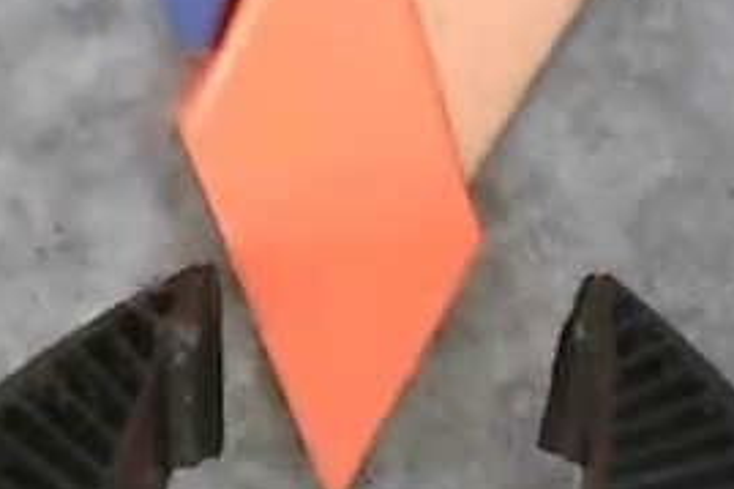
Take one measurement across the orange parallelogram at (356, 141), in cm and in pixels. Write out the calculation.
Real span ≈ 2.7 cm
Opposite edges: (203, 187), (446, 115)
Span in the image = √((446 - 203)² + (187 - 115)²) = 253 px
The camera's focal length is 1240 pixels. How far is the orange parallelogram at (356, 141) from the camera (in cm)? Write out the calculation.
Distance = focal length × real span / span in the image = 1240 × 2.7 / 253 = 13.2 cm
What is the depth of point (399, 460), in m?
0.154
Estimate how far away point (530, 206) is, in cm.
14.5
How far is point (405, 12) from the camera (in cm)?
12.7
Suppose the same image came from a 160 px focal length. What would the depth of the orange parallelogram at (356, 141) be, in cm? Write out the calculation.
Distance = focal length × real span / span in the image = 160 × 2.7 / 253 = 1.7 cm
